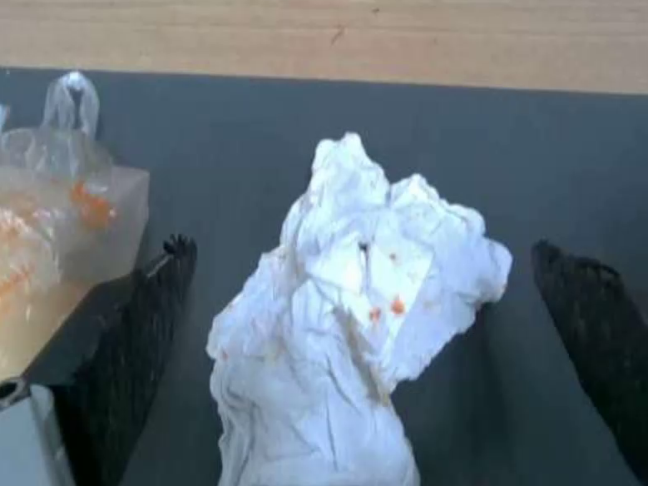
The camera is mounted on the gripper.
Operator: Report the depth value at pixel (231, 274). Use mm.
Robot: 148 mm
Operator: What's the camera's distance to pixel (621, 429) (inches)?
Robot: 3.4 in
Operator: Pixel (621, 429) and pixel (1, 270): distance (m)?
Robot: 0.144 m
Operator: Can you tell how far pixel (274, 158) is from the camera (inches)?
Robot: 6.9 in
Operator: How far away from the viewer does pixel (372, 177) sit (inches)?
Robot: 4.9 in
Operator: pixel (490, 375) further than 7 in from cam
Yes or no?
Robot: no
